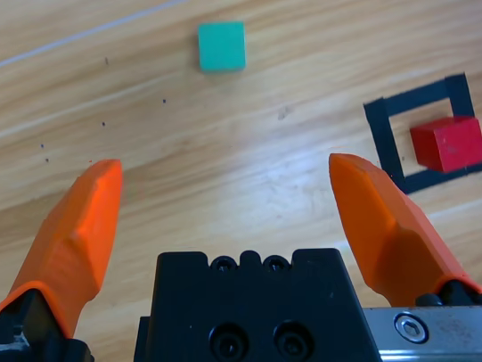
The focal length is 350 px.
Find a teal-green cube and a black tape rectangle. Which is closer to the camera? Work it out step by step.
Teal-green cube: at (221, 46), depth ≈ 30.7 cm
Black tape rectangle: at (383, 138), depth ≈ 35.1 cm
Compare the depths: 30.7 < 35.1
Answer: teal-green cube
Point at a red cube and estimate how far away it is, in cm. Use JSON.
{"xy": [448, 143], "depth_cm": 31.0}
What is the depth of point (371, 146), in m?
0.35
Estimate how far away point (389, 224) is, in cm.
9.5
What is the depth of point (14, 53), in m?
0.35
